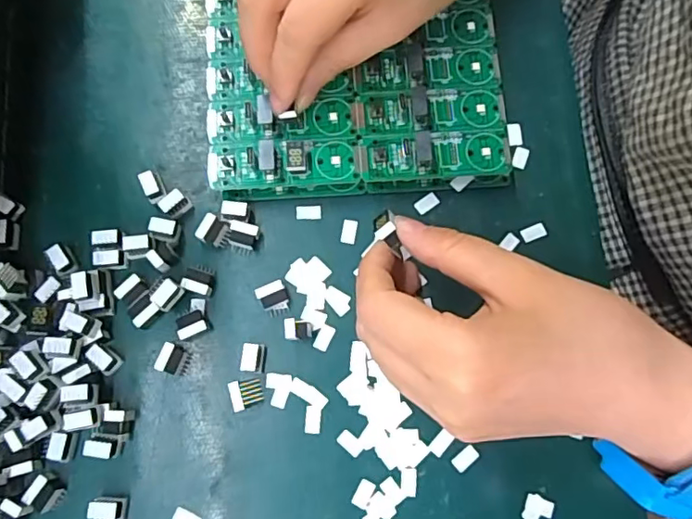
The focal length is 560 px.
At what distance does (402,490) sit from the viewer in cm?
24.0

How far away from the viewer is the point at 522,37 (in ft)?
0.927

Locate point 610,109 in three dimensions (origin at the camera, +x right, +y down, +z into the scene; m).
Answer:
(0.150, -0.085, 0.320)

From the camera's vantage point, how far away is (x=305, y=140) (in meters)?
0.259

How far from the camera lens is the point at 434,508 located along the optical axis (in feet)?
0.783

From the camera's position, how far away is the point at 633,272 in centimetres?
32.4

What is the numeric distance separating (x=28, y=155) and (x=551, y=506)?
0.289 meters

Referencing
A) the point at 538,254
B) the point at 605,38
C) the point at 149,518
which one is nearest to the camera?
the point at 149,518

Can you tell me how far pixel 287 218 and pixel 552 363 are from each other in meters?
0.138

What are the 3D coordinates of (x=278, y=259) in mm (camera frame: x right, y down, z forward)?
(-32, 0, 265)

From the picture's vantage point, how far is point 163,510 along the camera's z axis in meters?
0.240

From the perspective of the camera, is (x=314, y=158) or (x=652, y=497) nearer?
(x=652, y=497)

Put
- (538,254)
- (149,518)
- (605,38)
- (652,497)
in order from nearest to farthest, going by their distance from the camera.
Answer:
(652,497) → (149,518) → (538,254) → (605,38)

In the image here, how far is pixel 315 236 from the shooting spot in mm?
267

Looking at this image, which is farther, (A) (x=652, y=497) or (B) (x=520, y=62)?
(B) (x=520, y=62)

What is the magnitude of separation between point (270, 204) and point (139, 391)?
104 mm

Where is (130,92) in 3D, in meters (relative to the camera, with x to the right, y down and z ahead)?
(-0.108, -0.084, 0.282)

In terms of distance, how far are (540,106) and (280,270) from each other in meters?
0.152

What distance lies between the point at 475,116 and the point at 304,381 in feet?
0.475

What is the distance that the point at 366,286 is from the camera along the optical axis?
207mm

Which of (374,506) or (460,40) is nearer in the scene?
(374,506)

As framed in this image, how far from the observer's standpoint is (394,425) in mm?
247

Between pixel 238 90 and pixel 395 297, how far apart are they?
0.132m
